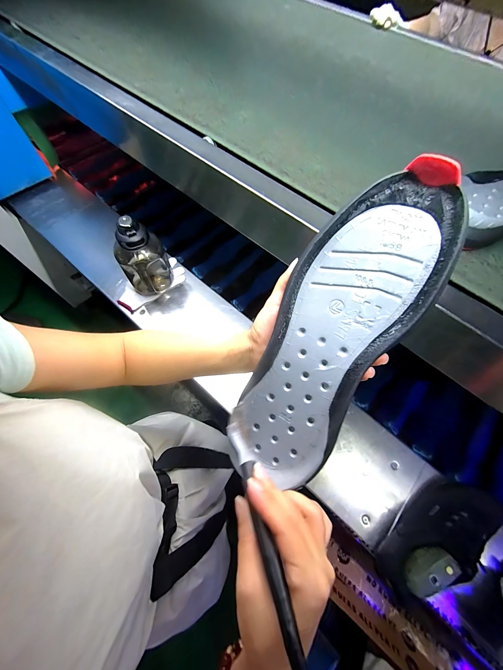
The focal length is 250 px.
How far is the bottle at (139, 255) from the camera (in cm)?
61.9
